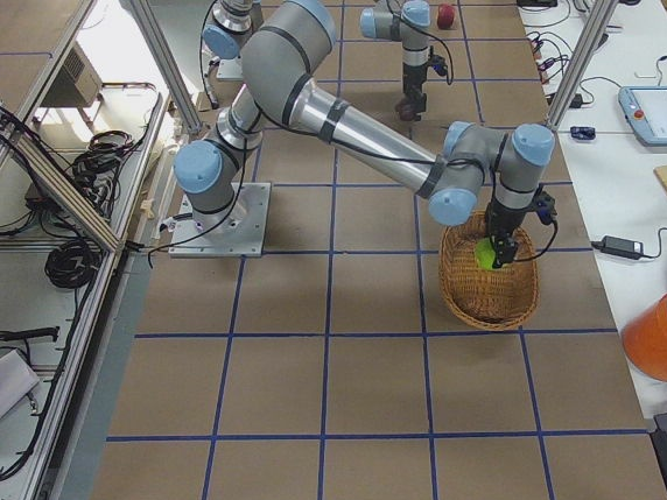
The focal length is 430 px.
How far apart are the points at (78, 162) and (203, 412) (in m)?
1.890
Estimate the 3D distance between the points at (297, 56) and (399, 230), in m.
0.585
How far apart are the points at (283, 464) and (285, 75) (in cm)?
76.7
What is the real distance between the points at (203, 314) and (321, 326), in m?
0.303
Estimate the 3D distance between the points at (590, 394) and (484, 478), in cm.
31.6
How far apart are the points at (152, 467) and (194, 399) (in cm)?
15.6
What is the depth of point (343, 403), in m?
0.983
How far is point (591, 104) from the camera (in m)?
1.585
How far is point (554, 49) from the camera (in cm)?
173.4
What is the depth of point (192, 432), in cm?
95.2
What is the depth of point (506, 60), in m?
1.605
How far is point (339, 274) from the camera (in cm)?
114.9
